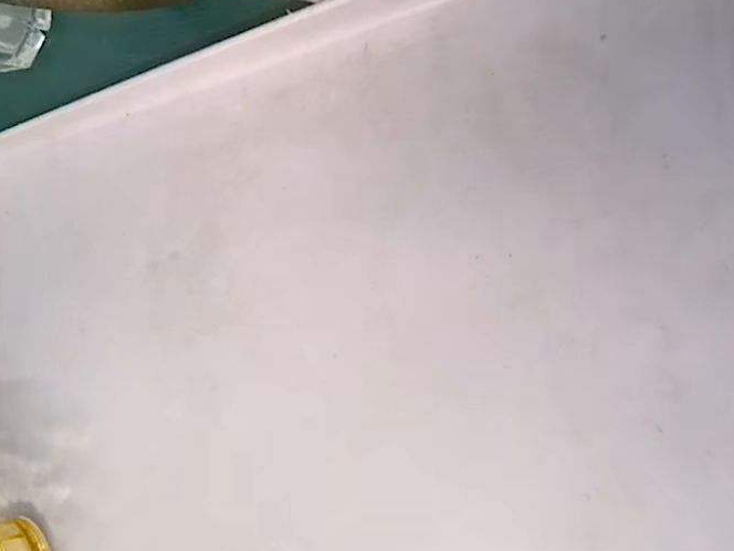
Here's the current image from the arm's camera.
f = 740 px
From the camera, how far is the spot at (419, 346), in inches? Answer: 9.3 inches
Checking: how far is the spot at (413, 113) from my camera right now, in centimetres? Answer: 23.7 centimetres
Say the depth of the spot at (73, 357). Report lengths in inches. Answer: 13.4 inches
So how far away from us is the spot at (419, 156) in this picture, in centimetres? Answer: 23.6 centimetres
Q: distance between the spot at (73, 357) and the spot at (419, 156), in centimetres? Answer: 19.9 centimetres
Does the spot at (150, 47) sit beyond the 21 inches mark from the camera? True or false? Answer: false
